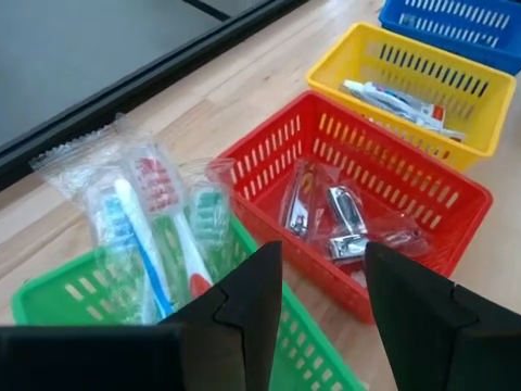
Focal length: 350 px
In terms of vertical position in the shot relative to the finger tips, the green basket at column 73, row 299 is further down.
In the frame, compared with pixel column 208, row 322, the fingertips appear higher.
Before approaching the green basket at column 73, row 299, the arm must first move 0.130m to the left and 0.061m down.
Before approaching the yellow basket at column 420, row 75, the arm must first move 0.112m to the right and 0.052m up.
